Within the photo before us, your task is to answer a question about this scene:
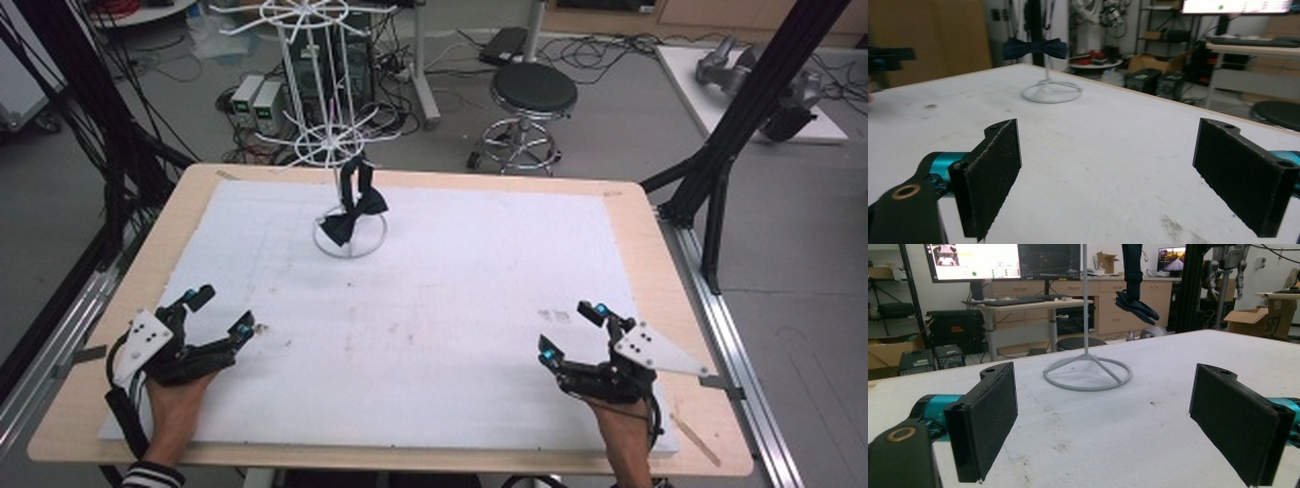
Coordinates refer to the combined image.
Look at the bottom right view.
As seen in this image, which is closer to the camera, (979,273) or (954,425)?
(954,425)

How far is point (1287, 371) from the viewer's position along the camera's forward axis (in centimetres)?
40.6

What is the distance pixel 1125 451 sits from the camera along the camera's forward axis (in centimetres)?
19.1

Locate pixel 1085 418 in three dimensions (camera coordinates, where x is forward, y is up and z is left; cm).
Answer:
(24.1, -5.5, -0.2)

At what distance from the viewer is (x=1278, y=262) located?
3188 mm

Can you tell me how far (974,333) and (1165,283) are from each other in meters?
2.20

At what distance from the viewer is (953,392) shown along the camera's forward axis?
0.983 feet

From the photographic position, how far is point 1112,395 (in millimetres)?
299

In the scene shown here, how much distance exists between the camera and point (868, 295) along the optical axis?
2.38 meters

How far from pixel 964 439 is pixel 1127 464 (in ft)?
0.47

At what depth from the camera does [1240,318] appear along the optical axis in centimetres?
165.3

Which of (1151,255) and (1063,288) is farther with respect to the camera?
(1151,255)

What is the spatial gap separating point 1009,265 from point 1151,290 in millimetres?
1801

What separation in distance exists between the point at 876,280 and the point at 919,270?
426mm

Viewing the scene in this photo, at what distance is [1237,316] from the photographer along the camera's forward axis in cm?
167.4

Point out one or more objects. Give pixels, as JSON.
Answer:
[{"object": "tie", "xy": [1134, 288]}]

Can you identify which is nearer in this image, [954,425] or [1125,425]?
[954,425]

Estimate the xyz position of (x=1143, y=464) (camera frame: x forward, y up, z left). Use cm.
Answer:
(17.7, -7.5, -4.5)
